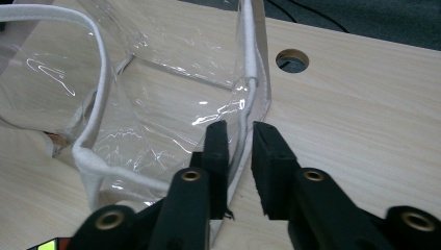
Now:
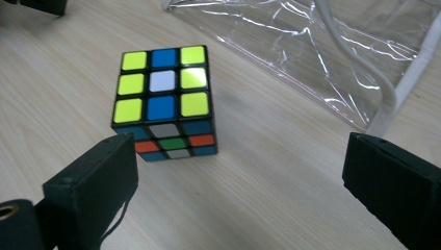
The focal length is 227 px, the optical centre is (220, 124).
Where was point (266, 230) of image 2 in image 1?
out of view
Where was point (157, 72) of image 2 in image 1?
out of view
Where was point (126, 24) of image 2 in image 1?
[21, 181]
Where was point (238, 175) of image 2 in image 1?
out of view
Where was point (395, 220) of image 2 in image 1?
on the gripper
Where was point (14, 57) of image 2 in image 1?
out of view
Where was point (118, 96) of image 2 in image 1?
out of view
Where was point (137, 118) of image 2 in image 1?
out of view
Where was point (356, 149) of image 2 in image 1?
on the gripper
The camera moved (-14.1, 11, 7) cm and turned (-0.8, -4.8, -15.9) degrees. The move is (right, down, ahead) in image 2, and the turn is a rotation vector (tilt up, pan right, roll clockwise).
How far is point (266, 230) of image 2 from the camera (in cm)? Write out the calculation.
Same point in image 1: out of view, so can't triangulate
Estimated depth ≈ 14.4 cm
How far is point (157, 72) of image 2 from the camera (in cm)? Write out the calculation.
Same point in image 1: out of view, so can't triangulate
Estimated depth ≈ 13.8 cm
